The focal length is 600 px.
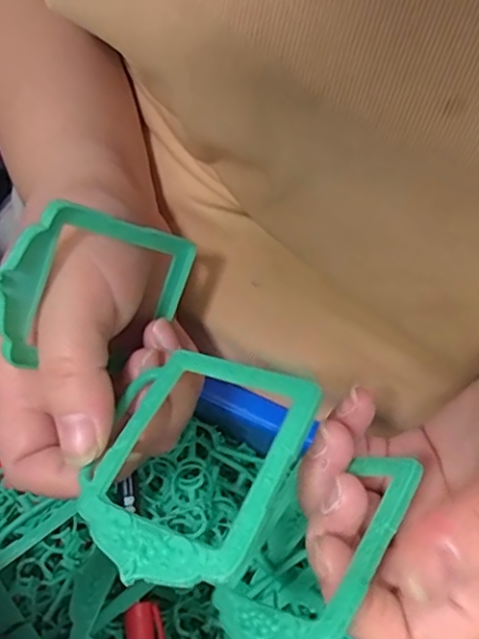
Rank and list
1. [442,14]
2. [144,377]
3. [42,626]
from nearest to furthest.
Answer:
[442,14], [144,377], [42,626]

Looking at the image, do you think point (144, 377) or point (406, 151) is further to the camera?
point (144, 377)

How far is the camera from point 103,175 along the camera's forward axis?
0.208 meters

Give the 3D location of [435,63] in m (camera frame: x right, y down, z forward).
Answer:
(0.044, -0.058, 0.149)

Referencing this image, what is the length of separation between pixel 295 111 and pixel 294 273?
78mm

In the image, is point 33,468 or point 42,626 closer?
point 33,468

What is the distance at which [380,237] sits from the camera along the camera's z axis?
187 millimetres

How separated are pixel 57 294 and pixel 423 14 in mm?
116

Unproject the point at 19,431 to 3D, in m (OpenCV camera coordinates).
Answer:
(-0.070, 0.035, 0.183)

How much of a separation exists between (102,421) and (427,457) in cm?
11.0

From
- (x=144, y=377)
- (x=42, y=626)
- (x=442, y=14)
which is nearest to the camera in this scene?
(x=442, y=14)

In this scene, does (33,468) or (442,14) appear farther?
(33,468)

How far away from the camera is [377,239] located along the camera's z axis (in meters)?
0.188

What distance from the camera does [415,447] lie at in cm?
20.9

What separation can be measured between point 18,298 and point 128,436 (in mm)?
50

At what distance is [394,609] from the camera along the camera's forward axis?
0.166m

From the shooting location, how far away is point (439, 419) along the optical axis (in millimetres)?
215

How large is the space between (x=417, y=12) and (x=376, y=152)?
3.2 cm

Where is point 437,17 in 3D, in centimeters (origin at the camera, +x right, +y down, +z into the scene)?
(4.3, -6.6, 14.6)

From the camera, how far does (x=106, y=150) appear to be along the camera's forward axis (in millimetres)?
218

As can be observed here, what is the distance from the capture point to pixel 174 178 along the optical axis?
25.5 cm

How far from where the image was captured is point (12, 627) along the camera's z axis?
8.92 inches

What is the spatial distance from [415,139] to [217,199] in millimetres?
102
